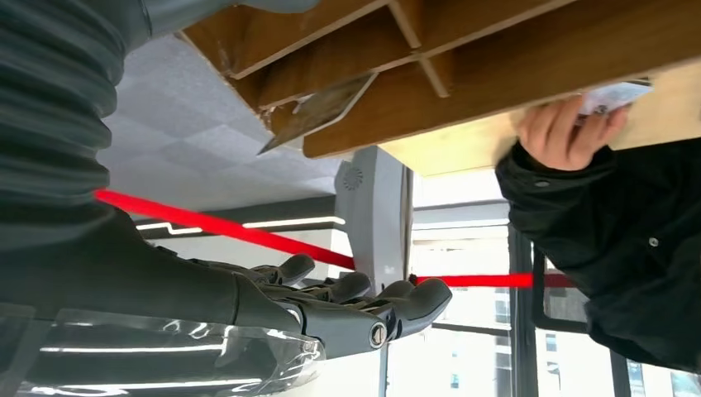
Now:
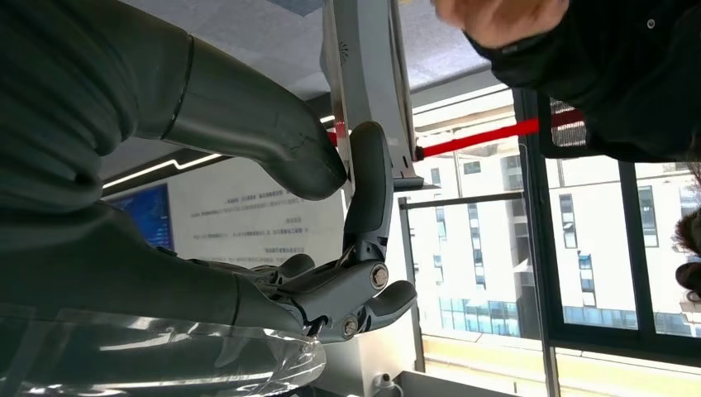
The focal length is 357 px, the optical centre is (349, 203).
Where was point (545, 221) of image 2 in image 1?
[529, 362]
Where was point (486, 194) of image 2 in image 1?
[472, 326]
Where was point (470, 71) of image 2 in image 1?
[474, 203]
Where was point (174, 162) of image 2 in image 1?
[167, 226]
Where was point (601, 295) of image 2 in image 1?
out of view
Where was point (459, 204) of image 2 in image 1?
[443, 329]
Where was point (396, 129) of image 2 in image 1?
[394, 256]
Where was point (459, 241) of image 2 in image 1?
[438, 368]
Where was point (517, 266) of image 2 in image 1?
out of view
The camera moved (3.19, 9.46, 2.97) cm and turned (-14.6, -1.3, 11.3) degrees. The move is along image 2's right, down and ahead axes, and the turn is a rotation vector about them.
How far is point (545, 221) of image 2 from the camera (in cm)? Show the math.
In image 1: (529, 362)
Lens distortion: small
Without the rotation = (529, 362) rotated by (14.6, 1.3, -11.3) degrees = (545, 228)
Shift in y = 228 - 221 = 7 px, too small to triangulate
Depth: about 312.3 cm
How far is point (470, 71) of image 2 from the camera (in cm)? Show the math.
In image 1: (474, 203)
Lens distortion: small
Without the rotation = (474, 203) rotated by (14.6, 1.3, -11.3) degrees = (477, 83)
Shift in y = 83 - 71 = 12 px
Pixels from centre = 83 - 203 = -120 px
Depth = (focal length * move down - pixels from centre * move ahead) / shift = (357 * 9.46 - (-120) * 2.97) / 12 = (3377.22 - (-356.4)) / 12 = 3733.62 / 12 = 311.1 cm
